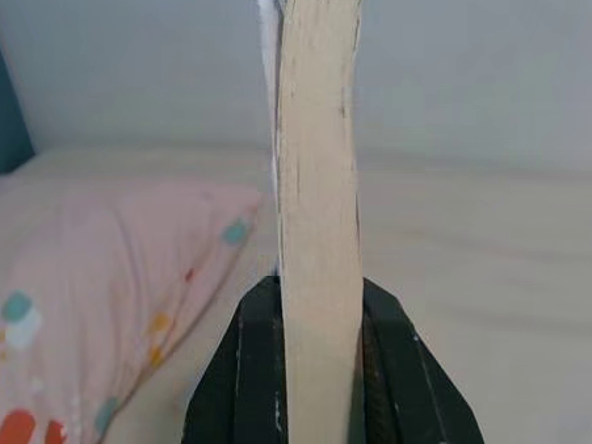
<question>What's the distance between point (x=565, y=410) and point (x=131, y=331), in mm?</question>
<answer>392 millimetres</answer>
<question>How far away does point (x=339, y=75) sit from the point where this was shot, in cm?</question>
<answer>9.5 centimetres</answer>
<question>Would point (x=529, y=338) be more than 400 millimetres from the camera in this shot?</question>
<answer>yes</answer>
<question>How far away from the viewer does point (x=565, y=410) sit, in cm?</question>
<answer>49.1 centimetres</answer>
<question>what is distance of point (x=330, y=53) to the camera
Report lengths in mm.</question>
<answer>96 millimetres</answer>
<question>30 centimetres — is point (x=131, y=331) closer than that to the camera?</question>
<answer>no</answer>
